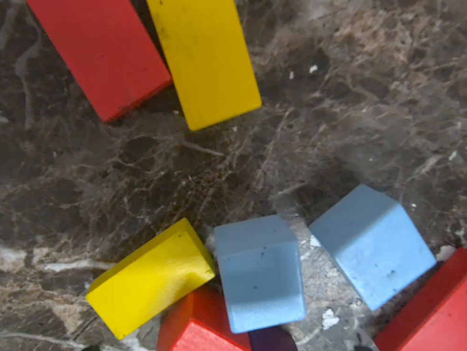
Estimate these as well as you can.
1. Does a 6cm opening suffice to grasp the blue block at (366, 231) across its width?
Yes.
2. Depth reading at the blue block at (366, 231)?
Roughly 11.4cm.
